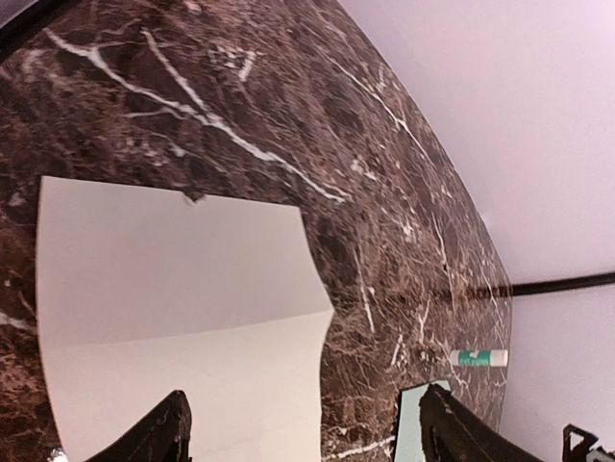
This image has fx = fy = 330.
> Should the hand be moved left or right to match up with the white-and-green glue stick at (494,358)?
Right
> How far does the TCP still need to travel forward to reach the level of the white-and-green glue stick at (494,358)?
22.2 centimetres
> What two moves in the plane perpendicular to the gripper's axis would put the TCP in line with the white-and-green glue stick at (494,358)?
27.3 centimetres right, 23.4 centimetres down
